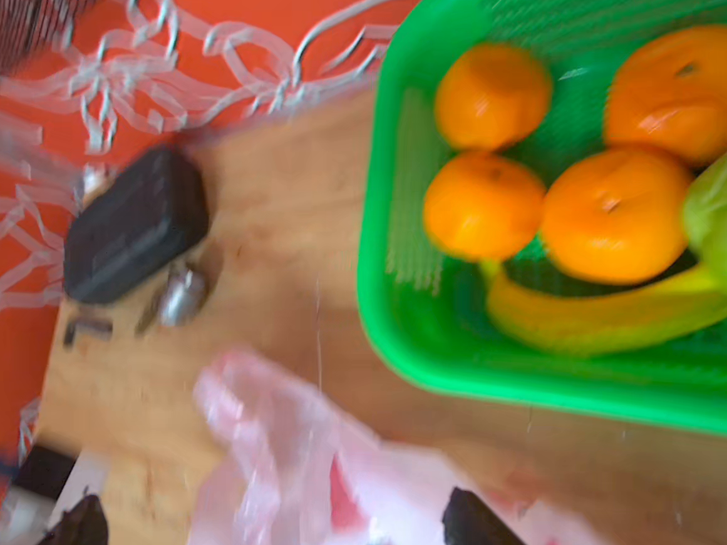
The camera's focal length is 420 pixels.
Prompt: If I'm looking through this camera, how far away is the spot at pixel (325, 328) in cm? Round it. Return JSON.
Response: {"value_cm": 42}

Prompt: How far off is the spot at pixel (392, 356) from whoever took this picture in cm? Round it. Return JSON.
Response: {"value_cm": 27}

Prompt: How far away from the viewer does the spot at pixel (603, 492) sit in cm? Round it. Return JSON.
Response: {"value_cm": 29}

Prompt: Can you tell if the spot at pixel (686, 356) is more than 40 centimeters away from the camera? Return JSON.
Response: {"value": false}

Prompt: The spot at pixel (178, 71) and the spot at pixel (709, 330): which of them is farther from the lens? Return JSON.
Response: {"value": "spot at pixel (178, 71)"}

